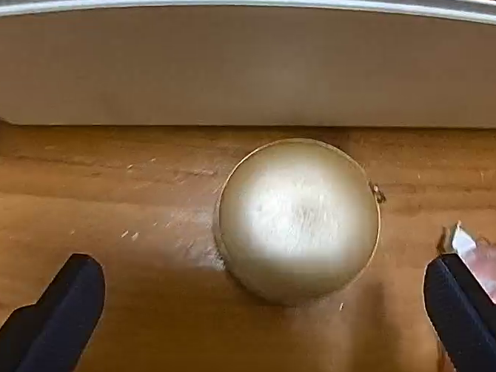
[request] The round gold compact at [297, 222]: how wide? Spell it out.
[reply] Five centimetres
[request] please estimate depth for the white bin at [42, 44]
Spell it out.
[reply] Nine centimetres
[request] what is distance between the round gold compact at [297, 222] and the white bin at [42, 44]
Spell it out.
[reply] Nine centimetres
